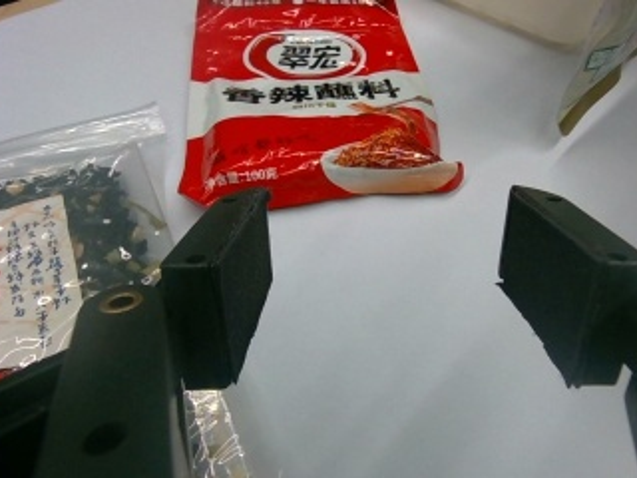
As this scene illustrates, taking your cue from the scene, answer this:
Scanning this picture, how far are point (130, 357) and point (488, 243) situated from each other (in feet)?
0.606

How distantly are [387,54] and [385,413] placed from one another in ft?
0.825

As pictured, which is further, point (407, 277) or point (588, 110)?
point (588, 110)

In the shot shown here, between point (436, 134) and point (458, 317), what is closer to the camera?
point (458, 317)

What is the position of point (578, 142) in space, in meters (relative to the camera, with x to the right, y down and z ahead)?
(0.161, -0.060, 0.253)

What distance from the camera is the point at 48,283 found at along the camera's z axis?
0.603ft

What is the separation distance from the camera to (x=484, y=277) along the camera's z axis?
19.8 cm

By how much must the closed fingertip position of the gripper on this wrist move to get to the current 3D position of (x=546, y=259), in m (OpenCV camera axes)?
(0.033, 0.009, -0.020)

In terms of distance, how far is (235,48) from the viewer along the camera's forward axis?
0.315 m

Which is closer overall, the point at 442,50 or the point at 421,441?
the point at 421,441

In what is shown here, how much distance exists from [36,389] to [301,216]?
0.164 meters

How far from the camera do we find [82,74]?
31.2cm

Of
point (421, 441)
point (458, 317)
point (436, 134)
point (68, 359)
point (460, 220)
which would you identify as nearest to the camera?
point (68, 359)

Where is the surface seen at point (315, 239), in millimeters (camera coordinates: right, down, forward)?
(-1, 1, 216)

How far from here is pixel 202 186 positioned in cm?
22.6

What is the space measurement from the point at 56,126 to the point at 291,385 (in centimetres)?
22.0

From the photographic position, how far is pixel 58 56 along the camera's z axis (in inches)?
12.90

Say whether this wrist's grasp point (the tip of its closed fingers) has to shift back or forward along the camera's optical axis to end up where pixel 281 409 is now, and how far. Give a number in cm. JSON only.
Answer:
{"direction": "forward", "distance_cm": 6.1}

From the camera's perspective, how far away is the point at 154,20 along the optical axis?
0.358m

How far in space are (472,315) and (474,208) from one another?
0.065m

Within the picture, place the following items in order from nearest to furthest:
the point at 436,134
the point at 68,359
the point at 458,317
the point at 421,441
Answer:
the point at 68,359 < the point at 421,441 < the point at 458,317 < the point at 436,134

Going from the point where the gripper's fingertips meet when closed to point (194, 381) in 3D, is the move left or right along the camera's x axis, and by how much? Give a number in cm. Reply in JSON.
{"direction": "left", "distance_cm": 3.9}

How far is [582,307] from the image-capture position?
0.075 metres

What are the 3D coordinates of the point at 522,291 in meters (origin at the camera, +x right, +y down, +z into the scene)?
(0.048, 0.012, 0.097)

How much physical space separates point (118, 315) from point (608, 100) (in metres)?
0.327

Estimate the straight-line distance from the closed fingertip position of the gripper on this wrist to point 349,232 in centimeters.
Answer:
11.2

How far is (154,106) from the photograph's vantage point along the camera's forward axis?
286 mm
